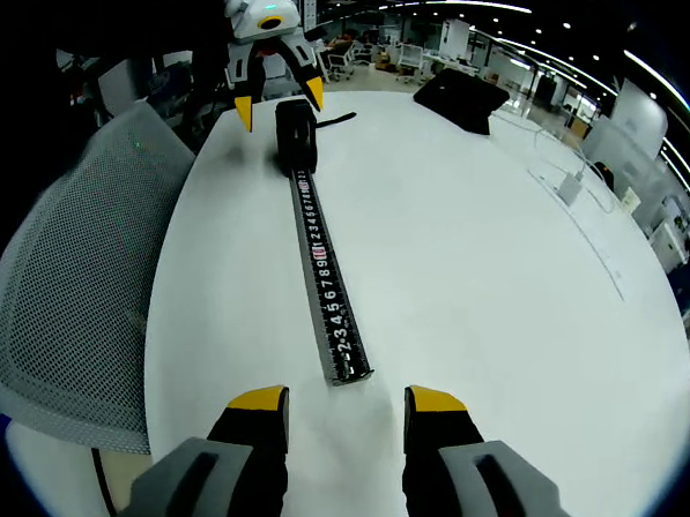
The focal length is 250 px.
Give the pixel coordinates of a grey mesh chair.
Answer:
(79,274)

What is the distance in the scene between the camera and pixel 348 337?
0.496 feet

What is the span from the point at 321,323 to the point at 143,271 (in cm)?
21.8

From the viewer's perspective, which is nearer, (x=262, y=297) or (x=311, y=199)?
(x=262, y=297)

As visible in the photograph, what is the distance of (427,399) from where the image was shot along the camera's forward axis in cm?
8.4

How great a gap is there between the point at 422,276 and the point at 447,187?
13.6 centimetres

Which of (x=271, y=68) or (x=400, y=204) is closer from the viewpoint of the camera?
(x=400, y=204)

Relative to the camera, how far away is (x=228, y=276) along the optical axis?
0.619 feet

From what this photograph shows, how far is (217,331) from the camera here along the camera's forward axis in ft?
0.523

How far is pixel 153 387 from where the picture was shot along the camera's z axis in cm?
12.6

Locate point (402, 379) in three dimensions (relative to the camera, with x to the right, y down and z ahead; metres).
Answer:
(0.038, 0.078, 0.143)

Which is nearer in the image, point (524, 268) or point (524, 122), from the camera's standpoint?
point (524, 268)

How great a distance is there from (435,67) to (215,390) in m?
4.791

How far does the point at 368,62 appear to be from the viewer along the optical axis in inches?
149.06

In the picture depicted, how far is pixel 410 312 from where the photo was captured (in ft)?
0.563

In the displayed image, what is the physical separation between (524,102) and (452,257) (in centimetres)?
491.3

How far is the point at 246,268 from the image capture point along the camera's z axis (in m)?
0.194

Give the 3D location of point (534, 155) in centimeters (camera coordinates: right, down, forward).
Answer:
(39.3, -22.1, 36.3)
